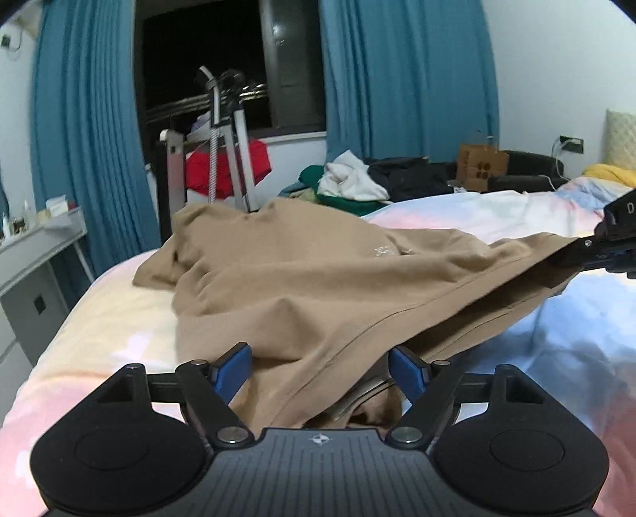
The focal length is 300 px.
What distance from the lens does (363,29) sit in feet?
4.22

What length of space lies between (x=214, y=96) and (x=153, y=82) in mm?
1157

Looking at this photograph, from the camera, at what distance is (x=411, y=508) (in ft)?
0.13

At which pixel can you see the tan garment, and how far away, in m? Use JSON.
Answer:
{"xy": [298, 278], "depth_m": 0.194}

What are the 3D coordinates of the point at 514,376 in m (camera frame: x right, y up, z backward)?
(0.063, -0.033, -0.078)

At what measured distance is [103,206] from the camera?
1476 millimetres

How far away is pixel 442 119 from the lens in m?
1.64

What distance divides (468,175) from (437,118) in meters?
0.43

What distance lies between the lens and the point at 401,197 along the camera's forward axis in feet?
4.00

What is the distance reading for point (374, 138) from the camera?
1.61 metres

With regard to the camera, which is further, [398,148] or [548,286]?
[398,148]

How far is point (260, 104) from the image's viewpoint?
1.72 metres

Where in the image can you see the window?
(207, 60)

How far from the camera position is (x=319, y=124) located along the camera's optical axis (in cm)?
156.4

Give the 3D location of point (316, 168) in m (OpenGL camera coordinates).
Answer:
(-0.021, 0.539, -1.428)

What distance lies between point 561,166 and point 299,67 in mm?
1707

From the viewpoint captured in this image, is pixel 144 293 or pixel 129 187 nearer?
pixel 144 293

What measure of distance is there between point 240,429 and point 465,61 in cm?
232.0

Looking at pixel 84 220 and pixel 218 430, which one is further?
pixel 84 220

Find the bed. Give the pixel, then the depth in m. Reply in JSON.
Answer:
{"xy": [99, 318], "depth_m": 0.284}
